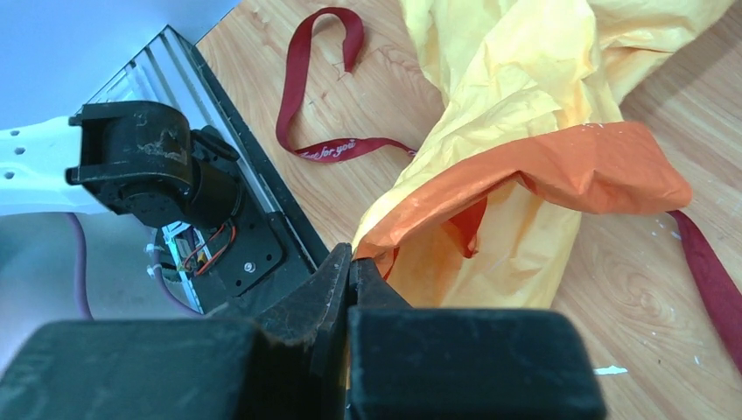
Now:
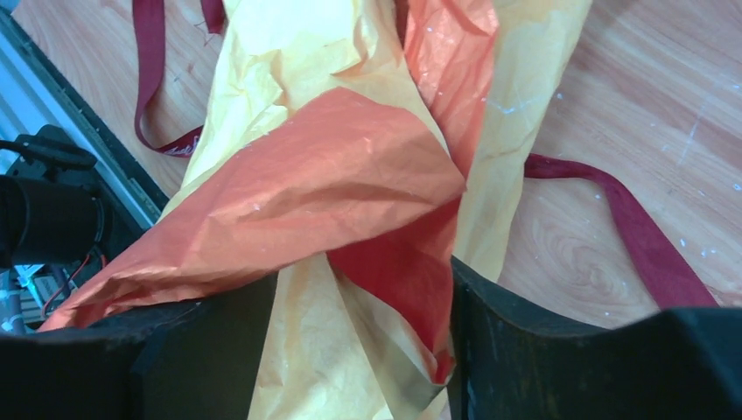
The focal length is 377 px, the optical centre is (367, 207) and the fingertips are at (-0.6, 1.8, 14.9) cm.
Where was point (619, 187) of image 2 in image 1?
[690, 225]
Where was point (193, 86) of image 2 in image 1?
[324, 109]
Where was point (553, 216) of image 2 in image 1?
[611, 244]
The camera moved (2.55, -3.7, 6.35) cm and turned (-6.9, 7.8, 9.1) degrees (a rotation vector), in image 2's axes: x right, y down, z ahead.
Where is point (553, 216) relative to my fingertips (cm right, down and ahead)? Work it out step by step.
Match in image 1: (611, 244)
Lens distortion: small
Without the rotation = (611, 244) rotated by (6.9, -7.8, -9.1) degrees = (543, 165)
Disparity in y = 165 - 216 = -51 px
Pixels from centre = 165 - 207 = -42 px
Depth = (focal length × move down - pixels from centre × move ahead) / disparity = (377 × (-3.7) - (-42) × 6.35) / (-51) = (-1394.9 - (-266.7)) / (-51) = -1128.2 / (-51) = 22.1 cm
Right of the camera = (x - centre x) × depth / focal length = (553 - 367) × 22.1 / 377 = 10.9 cm
Down from the camera = (y - centre y) × depth / focal length = (216 - 207) × 22.1 / 377 = 0.5 cm
Offset = (right, down, depth) - fingertips = (10.9, 0.5, 22.1) - (-0.6, 1.8, 14.9) = (11.5, -1.3, 7.2) cm
Would the fingertips close on that exact spot? no
